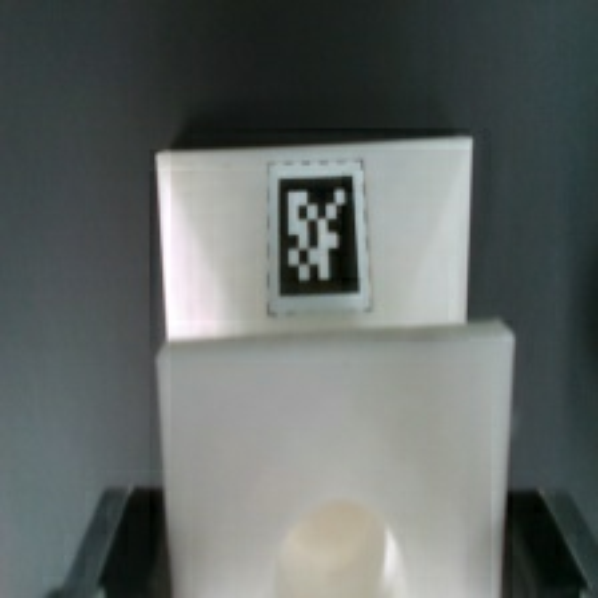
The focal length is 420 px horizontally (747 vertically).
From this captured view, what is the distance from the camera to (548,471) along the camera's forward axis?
0.14 meters

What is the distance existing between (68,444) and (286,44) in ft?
0.32

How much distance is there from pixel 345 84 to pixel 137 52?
2.35 inches

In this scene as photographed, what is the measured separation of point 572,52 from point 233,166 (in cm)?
10.1

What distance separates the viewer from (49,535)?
138 millimetres

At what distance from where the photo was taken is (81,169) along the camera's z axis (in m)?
0.12

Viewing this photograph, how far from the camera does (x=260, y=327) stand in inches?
4.47

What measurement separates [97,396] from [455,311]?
0.11m

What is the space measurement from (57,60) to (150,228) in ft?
0.12

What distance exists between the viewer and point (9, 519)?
0.449 feet

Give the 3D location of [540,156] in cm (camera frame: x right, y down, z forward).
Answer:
(7.2, -2.4, 12.8)

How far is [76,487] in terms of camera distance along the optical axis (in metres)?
0.14

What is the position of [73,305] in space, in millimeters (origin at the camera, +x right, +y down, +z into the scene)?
(-70, 2, 129)

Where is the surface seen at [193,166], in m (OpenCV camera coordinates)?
(-0.030, -0.019, 0.114)

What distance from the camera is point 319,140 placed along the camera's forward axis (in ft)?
0.41

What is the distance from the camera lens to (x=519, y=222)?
0.13 metres

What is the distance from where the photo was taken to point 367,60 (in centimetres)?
12.3
